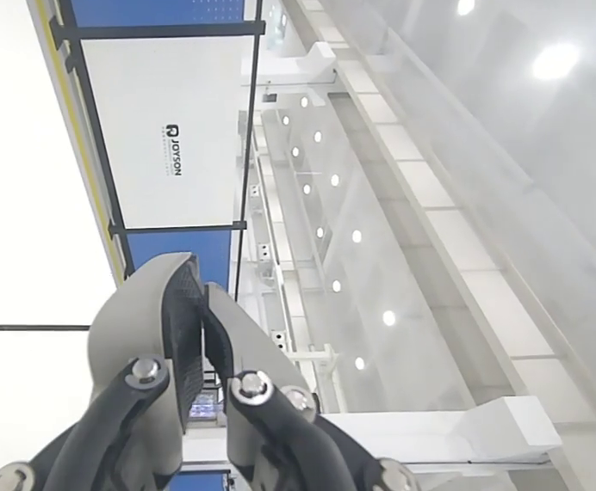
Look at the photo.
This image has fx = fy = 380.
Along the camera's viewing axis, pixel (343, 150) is 5.7 m out.
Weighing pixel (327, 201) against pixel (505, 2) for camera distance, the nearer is pixel (505, 2).
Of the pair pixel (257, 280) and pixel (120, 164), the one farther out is pixel (257, 280).
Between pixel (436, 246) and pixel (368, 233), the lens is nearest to pixel (436, 246).
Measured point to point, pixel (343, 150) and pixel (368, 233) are 1.3 m apart.
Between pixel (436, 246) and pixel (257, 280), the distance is 2.1 m.
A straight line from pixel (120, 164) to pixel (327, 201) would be 3.9 m long.
